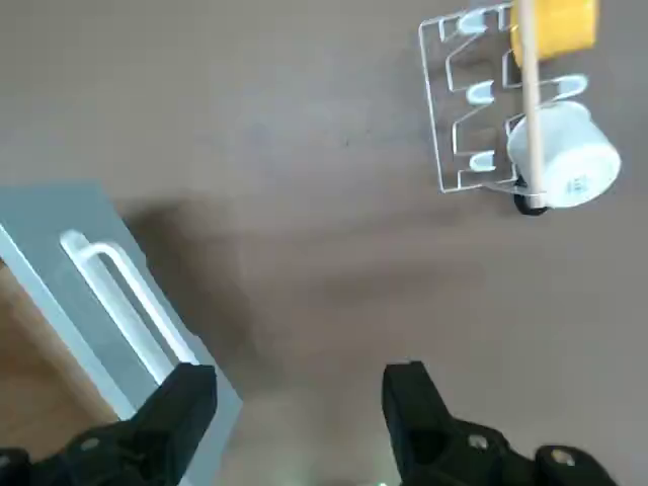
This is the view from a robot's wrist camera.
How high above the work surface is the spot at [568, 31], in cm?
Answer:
Its height is 15.3 cm.
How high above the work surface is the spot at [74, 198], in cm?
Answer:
Its height is 21.4 cm.
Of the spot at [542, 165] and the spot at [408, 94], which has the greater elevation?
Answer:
It's the spot at [542, 165].
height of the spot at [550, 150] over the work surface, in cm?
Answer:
Its height is 15.4 cm.
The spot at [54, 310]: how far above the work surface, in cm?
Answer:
It's 30.5 cm up.
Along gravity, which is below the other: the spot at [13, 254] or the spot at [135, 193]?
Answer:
It's the spot at [135, 193].
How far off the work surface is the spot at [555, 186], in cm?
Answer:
Its height is 14.3 cm.
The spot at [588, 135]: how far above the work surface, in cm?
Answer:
It's 14.4 cm up.
